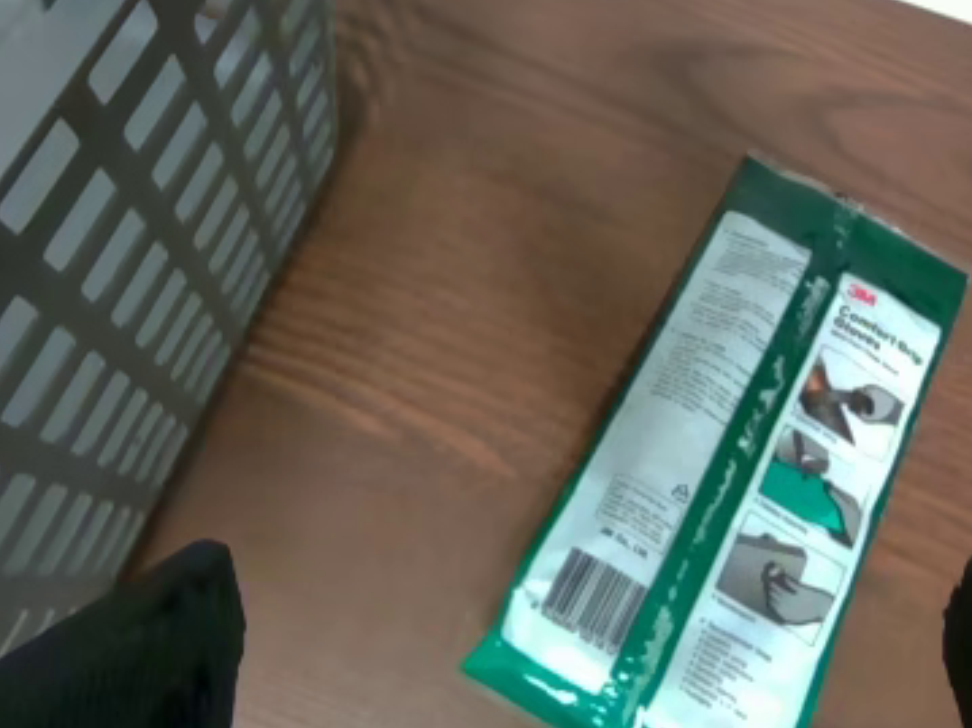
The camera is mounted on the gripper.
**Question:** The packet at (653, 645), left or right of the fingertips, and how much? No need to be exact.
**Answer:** Right by 2 centimeters.

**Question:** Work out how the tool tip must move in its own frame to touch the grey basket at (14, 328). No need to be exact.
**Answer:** Left by 14 centimeters, then down by 3 centimeters, then forward by 11 centimeters.

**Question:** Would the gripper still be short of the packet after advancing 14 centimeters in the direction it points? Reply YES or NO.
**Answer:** YES.

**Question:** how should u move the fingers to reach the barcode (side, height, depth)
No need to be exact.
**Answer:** Left by 0 centimeters, then down by 21 centimeters, then forward by 20 centimeters.

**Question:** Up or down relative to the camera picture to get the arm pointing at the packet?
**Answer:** Down.

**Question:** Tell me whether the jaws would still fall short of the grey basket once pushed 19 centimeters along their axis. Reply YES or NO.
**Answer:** NO.

